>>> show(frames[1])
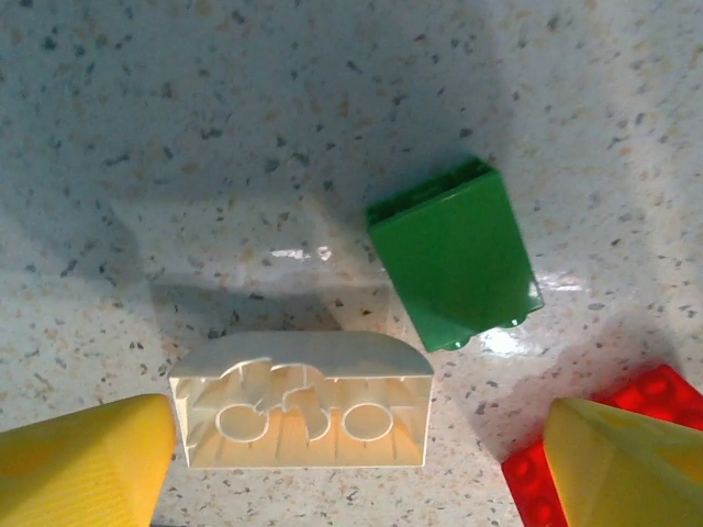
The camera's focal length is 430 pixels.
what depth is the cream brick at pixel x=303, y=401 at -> 11.7 centimeters
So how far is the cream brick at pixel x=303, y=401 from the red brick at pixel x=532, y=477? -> 7.8 centimeters
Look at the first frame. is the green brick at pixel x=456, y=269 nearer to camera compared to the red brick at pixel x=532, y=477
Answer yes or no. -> yes
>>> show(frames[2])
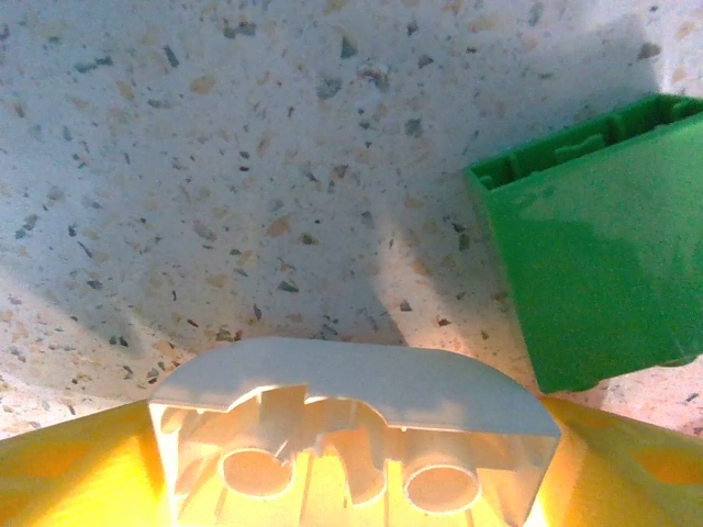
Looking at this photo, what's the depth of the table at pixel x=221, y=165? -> 7.2 centimeters
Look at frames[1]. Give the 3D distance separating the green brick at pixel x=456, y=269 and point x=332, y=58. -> 5.5 centimeters
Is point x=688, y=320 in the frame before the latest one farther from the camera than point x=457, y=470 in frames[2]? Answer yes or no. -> yes
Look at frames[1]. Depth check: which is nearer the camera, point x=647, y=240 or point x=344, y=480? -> point x=647, y=240
